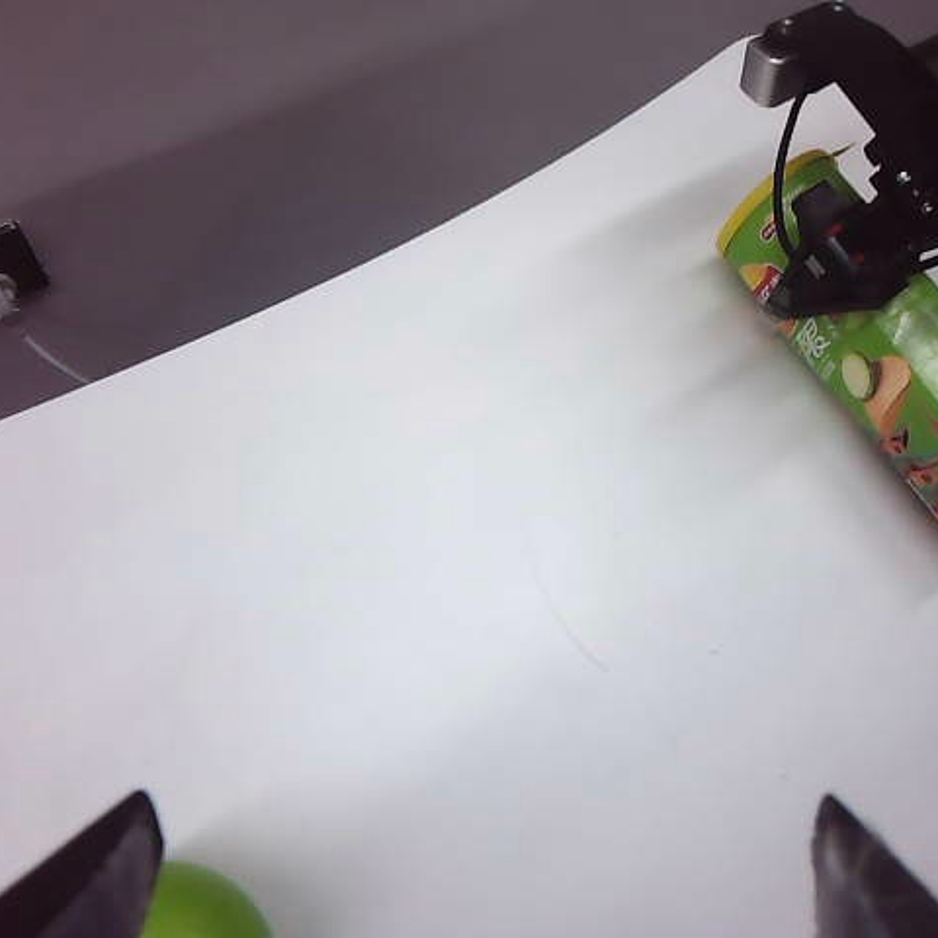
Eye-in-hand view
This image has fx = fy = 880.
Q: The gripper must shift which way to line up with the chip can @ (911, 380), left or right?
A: right
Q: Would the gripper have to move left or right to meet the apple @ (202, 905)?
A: left
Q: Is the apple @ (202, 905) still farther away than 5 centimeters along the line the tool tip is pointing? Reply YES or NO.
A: YES
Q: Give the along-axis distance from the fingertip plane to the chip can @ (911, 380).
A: approximately 31.8 centimeters
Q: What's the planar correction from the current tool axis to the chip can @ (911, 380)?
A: right by 16.6 centimeters; down by 8.3 centimeters
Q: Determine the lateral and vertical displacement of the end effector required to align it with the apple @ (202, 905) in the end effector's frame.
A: left by 10.6 centimeters; down by 17.5 centimeters
